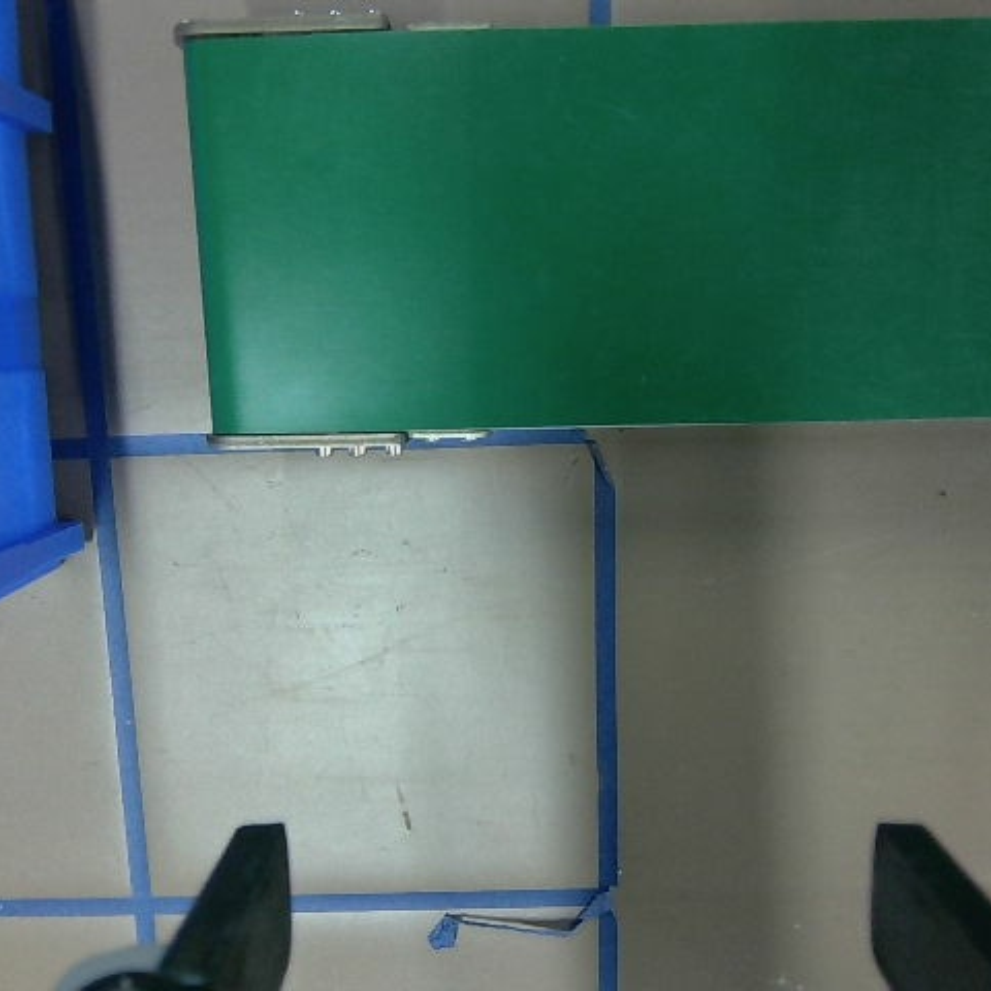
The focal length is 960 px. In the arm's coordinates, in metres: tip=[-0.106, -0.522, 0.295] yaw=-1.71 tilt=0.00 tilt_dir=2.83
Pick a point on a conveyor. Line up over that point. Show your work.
Conveyor: pixel (676, 209)
Spot straight below the gripper: (546, 544)
Error right in the image ≈ 0.051 m
Error up in the image ≈ 0.142 m
Image right, in the arm's axes = (cos(yaw), sin(yaw)) = (cos(-1.71), sin(-1.71)) = (-0.139, -0.990)
Image up, in the arm's axes = (-sin(yaw), cos(yaw)) = (0.990, -0.139)
Move = error right × image right + error up × image up = 0.051 × (-0.139, -0.990) + 0.142 × (0.990, -0.139) = (0.133, -0.070) m
New position = tip + move = (-0.106, -0.522) + (0.133, -0.070) = (0.027, -0.592) m
Length of the move = √(0.133² + (-0.070)²) = 0.150 m
Lined up before moving (within 0.02 m)? 0.150 ≥ 0.02, so no
